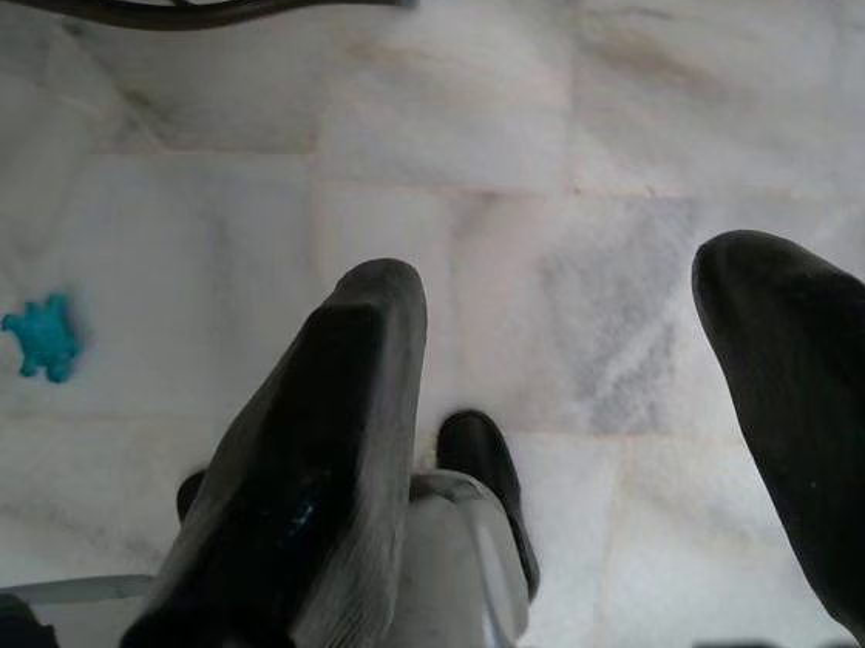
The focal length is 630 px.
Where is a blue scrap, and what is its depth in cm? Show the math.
Position in the image: (42, 335)
Edge pixels: (31, 301), (60, 382)
Size in pixels = sqrt((60 - 31)^2 + (382 - 301)^2) = 86 px
True size ≈ 9.3 cm
Depth = focal length * true size / size in pixels = 630 * 9.3 / 86 = 68.1 cm
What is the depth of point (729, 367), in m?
0.092
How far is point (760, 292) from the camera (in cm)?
8.2
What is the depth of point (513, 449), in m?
0.640
